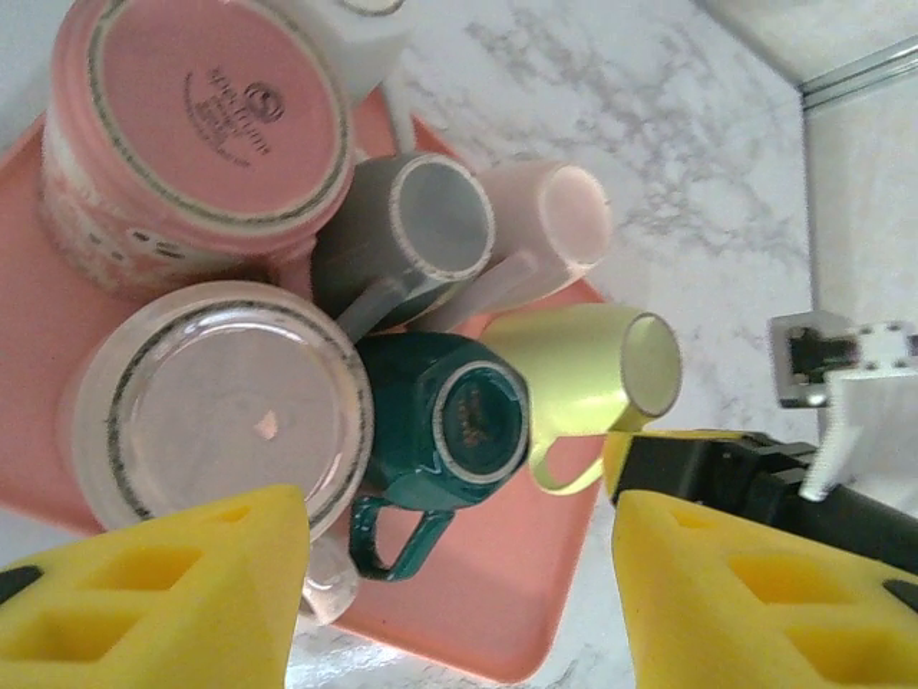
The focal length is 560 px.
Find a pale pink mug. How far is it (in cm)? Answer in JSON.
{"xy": [198, 137], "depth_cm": 15.9}
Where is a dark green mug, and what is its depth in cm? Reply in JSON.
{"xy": [451, 402], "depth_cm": 20.9}
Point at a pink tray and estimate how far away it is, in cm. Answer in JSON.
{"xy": [482, 606], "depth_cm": 34.6}
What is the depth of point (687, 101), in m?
0.555
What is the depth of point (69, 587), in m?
0.061
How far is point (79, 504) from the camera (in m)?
0.225
